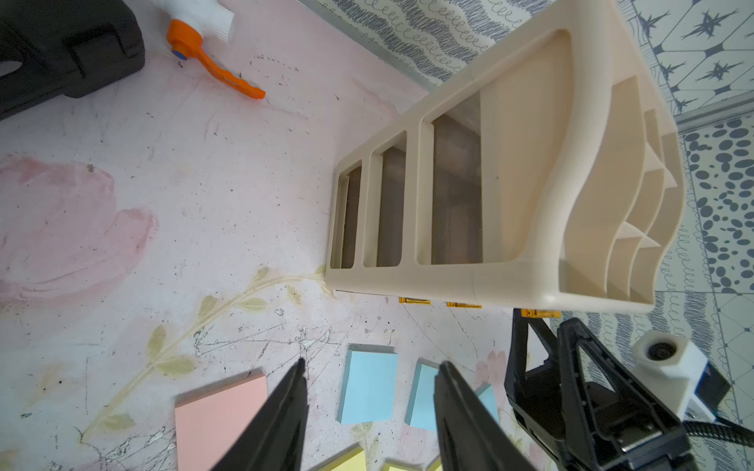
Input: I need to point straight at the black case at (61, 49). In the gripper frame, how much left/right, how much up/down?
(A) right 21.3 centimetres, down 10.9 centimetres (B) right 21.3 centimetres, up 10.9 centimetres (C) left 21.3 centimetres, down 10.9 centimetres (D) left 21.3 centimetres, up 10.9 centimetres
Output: D
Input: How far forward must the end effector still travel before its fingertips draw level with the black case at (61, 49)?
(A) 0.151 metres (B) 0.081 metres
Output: A
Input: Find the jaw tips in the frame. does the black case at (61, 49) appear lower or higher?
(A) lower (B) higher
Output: B
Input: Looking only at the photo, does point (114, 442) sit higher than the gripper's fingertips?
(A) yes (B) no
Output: B
